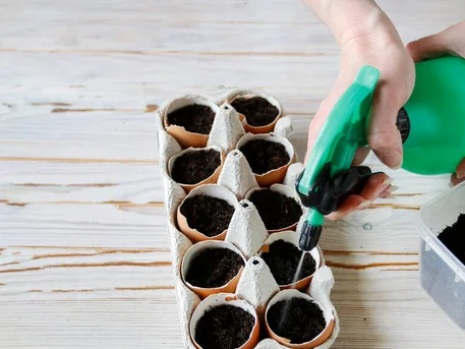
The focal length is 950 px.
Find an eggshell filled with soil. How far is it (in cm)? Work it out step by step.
Pixel: (224, 327)
Edges: (190, 322), (259, 331)
Span in pixels = √((259 - 190)² + (331 - 322)²) = 70 px
True span ≈ 4.3 cm
Distance = focal length × true span / span in pixels = 950 × 4.3 / 70 = 58.4 cm
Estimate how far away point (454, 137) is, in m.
0.610
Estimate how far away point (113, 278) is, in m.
0.631
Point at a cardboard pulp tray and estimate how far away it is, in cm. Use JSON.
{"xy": [239, 226], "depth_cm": 61.6}
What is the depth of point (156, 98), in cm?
75.8
